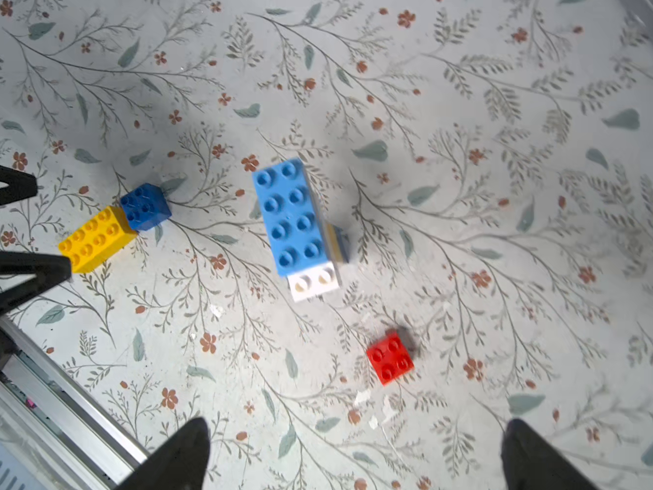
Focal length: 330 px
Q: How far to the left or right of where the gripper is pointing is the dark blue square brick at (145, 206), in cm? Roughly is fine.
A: 21 centimetres to the left.
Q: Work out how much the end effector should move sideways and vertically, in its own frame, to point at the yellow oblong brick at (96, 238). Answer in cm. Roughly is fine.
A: Shift 25 centimetres to the left and 4 centimetres down.
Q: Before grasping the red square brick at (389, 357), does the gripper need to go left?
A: No.
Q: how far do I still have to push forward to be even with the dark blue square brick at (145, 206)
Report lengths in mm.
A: Approx. 233 millimetres.
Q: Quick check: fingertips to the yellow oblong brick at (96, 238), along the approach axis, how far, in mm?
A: Around 221 millimetres forward.
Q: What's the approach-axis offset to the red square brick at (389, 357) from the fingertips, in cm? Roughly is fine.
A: Looks like 15 centimetres.
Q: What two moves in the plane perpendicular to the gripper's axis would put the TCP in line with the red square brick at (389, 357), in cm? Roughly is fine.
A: In gripper coordinates, pointing the fingers straight at the red square brick at (389, 357) calls for a shift of 2 centimetres to the right and 12 centimetres down.
